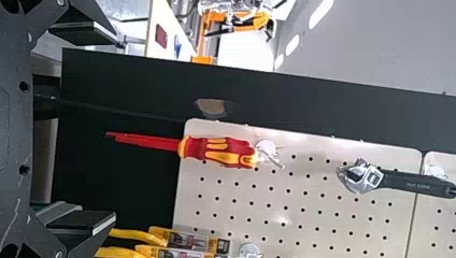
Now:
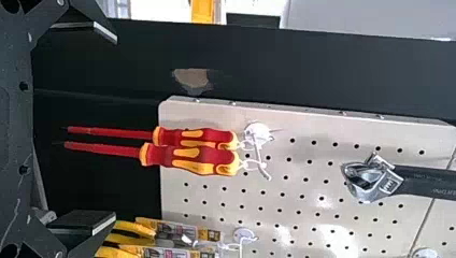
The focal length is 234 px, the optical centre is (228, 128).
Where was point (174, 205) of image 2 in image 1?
[186, 218]
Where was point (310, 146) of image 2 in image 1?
[308, 162]
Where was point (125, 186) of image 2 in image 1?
[136, 204]
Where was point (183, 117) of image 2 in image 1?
[205, 133]
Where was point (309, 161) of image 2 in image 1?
[307, 175]
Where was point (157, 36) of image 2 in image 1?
[187, 73]
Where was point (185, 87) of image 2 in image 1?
[205, 114]
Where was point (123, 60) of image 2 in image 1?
[156, 90]
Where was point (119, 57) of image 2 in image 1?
[154, 87]
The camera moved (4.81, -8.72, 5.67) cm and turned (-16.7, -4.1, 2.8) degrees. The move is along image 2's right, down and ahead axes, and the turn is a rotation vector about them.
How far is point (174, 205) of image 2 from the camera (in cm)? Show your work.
Same point in image 1: (186, 218)
Lens distortion: small
Without the rotation = (186, 218) rotated by (16.7, 4.1, -2.8) degrees = (208, 147)
Parallax in y = 147 − 205 = -58 px
Pixels from centre = 147 − 128 = 19 px
Depth = (focal length × move down − pixels from centre × move ahead) ÷ parallax = (234 × (-8.72) − 19 × 5.67) ÷ (-58) = (-2040.48 − 107.73) ÷ (-58) = -2148.21 ÷ (-58) = 37.0 cm
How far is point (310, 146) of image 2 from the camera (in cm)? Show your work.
Same point in image 1: (308, 162)
Lens distortion: small
Without the rotation = (308, 162) rotated by (16.7, 4.1, -2.8) degrees = (327, 89)
Parallax in y = 89 − 146 = -57 px
Pixels from centre = 89 − 128 = -39 px
Depth = (focal length × move down − pixels from centre × move ahead) ÷ parallax = (234 × (-8.72) − (-39) × 5.67) ÷ (-57) = (-2040.48 − (-221.13)) ÷ (-57) = -1819.35 ÷ (-57) = 31.9 cm
